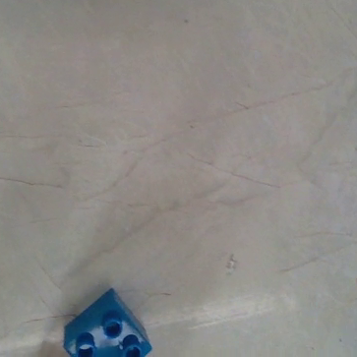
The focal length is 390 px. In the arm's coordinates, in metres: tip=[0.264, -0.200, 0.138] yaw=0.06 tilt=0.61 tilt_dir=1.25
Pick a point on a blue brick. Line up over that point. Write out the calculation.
Blue brick: at (107, 338)
Spot straight below the gripper: (109, 211)
Error right in the picture: about -0.003 m
Error up in the picture: about -0.057 m
Picture right, in the arm's axes = (cos(yaw), sin(yaw)) = (cos(0.06), sin(0.06)) = (0.998, 0.060)
Picture up, in the arm's axes = (-sin(yaw), cos(yaw)) = (-0.060, 0.998)
Move = error right * picture right + error up * picture up = -0.003 * (0.998, 0.060) + (-0.057) * (-0.060, 0.998) = (0.000, -0.057) m
Target = tip + move = (0.264, -0.200) + (0.000, -0.057) = (0.264, -0.257) m
Distance to move = sqrt(0.000^2 + (-0.057)^2) = 0.057 m
Already lined up (within 0.02 m)? 0.057 >= 0.02, so no
